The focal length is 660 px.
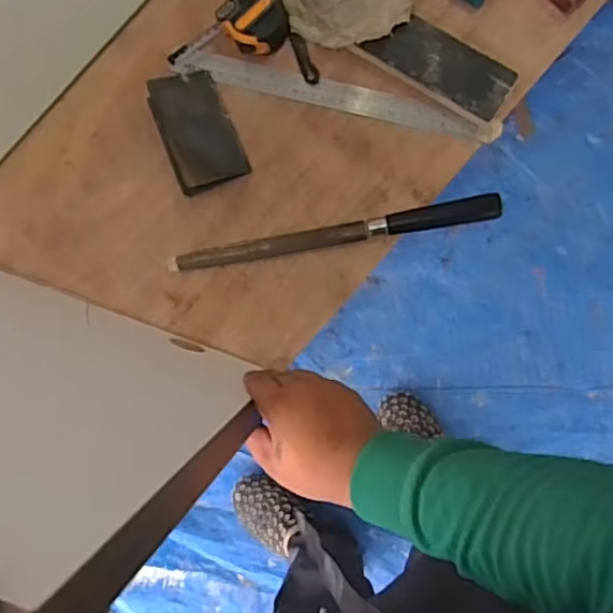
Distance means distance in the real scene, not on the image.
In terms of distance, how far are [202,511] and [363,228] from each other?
2.656 feet

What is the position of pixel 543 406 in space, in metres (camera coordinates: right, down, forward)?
(0.439, 0.184, 1.228)

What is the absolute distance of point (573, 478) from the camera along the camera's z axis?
36.9 cm

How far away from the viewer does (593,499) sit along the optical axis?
1.156 ft

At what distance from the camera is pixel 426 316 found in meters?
1.260

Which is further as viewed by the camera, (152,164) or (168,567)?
(168,567)

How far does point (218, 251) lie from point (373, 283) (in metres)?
0.647

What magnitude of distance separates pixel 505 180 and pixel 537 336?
0.301 m

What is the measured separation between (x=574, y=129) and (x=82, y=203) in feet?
3.180

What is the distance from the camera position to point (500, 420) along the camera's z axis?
4.054 feet

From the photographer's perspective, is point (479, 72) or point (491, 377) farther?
point (491, 377)

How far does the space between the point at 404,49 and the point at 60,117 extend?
354 mm

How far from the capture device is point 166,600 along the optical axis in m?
1.272

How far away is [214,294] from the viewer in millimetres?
658

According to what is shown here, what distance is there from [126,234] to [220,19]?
231 millimetres

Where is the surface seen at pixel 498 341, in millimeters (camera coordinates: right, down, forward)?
(360, 66, 1243)

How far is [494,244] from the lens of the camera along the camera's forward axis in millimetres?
1247

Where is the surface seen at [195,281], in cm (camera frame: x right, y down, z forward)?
(-11.0, -2.5, 65.9)

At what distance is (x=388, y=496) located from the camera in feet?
1.488

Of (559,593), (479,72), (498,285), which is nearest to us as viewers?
(559,593)

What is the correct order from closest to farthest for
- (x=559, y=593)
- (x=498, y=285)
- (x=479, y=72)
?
(x=559, y=593) < (x=479, y=72) < (x=498, y=285)

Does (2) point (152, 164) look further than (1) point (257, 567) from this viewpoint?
No

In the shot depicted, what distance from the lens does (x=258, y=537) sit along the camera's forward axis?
4.020ft
